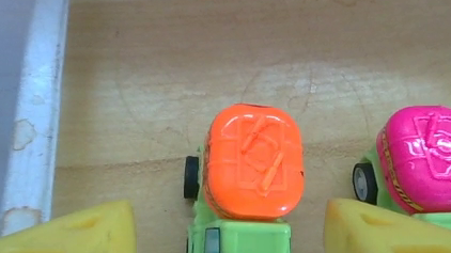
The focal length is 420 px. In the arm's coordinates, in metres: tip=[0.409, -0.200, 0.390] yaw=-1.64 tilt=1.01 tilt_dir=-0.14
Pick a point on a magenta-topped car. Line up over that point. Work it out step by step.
Magenta-topped car: at (429, 167)
Spot straight below the gripper: (225, 228)
Offset right in the image ≈ 0.053 m
Offset up in the image ≈ 0.015 m
Image right, in the arm's axes = (cos(yaw), sin(yaw)) = (cos(-1.64), sin(-1.64)) = (-0.069, -0.998)
Image up, in the arm's axes = (-sin(yaw), cos(yaw)) = (0.998, -0.069)
Move = offset right · image right + offset up · image up = 0.053 · (-0.069, -0.998) + 0.015 · (0.998, -0.069) = (0.011, -0.054) m
Target = tip + move = (0.409, -0.200) + (0.011, -0.054) = (0.420, -0.254) m
Distance to move = √(0.011² + (-0.054)²) = 0.055 m
Lined up before the move (within 0.02 m)? 0.055 ≥ 0.02, so no
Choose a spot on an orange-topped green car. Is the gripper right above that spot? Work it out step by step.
Orange-topped green car: at (246, 209)
Spot straight below the gripper: (225, 228)
Offset right in the image ≈ 0.005 m
Offset up in the image ≈ 0.003 m
Image right, in the arm's axes = (cos(yaw), sin(yaw)) = (cos(-1.64), sin(-1.64)) = (-0.069, -0.998)
Image up, in the arm's axes = (-sin(yaw), cos(yaw)) = (0.998, -0.069)
Move = offset right · image right + offset up · image up = 0.005 · (-0.069, -0.998) + 0.003 · (0.998, -0.069) = (0.003, -0.005) m
Target = tip + move = (0.409, -0.200) + (0.003, -0.005) = (0.412, -0.205) m
Distance to move = √(0.003² + (-0.005)²) = 0.006 m
Lined up (within 0.02 m)? 0.006 < 0.02, so yes
